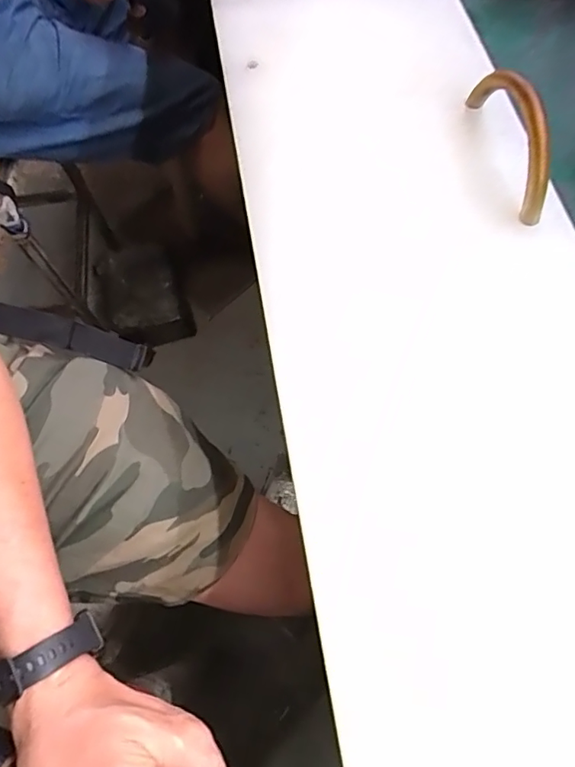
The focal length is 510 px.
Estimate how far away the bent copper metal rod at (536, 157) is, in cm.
37.4
